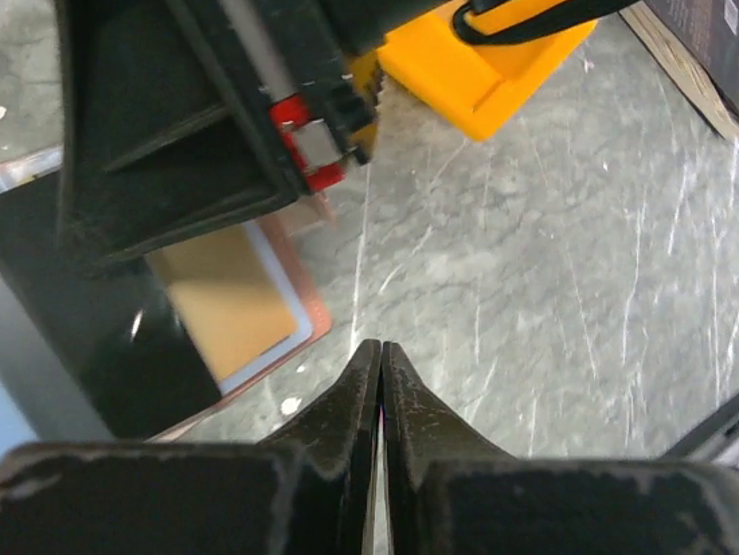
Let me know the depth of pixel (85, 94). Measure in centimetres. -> 12.6 centimetres
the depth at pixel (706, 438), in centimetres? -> 41.2 centimetres
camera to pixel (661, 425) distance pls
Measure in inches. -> 14.6 inches
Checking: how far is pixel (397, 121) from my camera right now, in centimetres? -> 25.4 centimetres
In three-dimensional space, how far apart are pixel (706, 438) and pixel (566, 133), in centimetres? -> 28.0 centimetres
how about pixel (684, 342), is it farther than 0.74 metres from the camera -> no
